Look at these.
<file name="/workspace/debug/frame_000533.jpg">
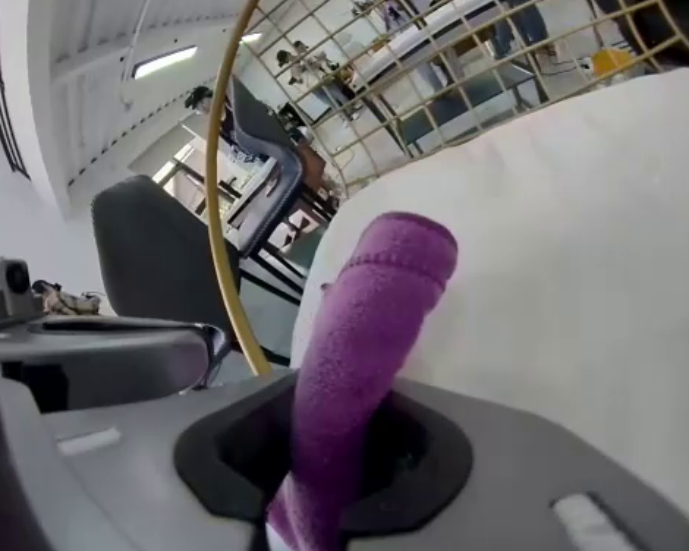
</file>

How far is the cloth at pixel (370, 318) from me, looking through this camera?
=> approximately 0.070 m
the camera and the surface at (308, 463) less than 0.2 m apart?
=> yes
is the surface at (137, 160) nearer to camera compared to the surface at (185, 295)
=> no
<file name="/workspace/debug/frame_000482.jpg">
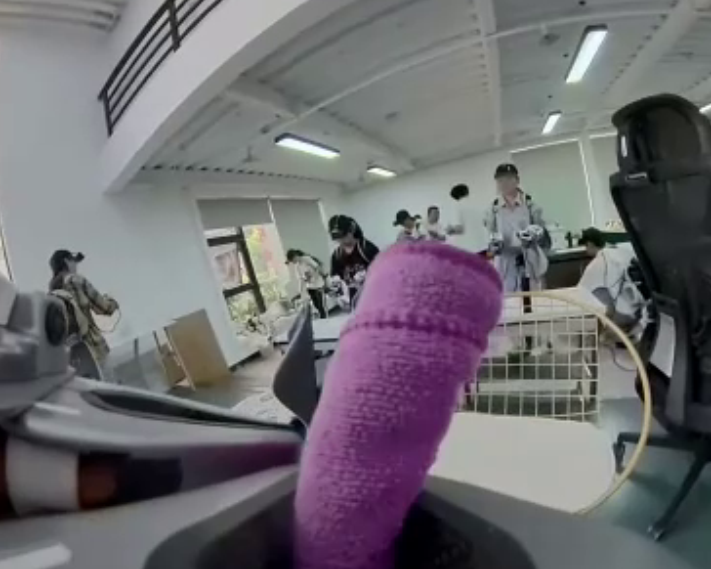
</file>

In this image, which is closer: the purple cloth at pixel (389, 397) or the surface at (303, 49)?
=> the purple cloth at pixel (389, 397)
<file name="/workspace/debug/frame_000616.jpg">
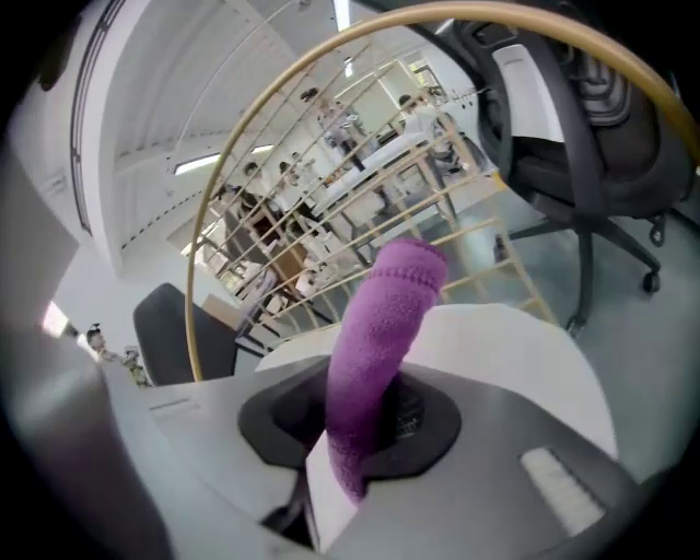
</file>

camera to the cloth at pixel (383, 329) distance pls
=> approximately 0.067 m
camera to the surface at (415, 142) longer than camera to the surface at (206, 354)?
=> yes
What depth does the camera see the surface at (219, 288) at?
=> approximately 3.002 m
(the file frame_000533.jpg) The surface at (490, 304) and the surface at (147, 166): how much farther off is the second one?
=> approximately 2.553 m
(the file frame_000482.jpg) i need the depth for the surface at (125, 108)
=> approximately 2.506 m
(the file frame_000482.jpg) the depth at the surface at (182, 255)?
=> approximately 3.556 m
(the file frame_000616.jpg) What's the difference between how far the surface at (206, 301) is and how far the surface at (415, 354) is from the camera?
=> approximately 2.439 m
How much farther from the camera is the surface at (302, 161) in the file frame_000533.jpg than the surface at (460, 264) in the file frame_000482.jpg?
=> 0.554 m
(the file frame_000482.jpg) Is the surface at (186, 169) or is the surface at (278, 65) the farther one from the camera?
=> the surface at (186, 169)
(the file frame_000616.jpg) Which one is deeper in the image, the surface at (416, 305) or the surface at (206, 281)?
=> the surface at (206, 281)
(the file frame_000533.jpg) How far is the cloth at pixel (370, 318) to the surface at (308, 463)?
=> approximately 0.059 m
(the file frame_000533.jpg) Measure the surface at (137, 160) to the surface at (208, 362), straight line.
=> approximately 4.570 m
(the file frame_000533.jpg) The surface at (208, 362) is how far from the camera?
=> approximately 0.089 m
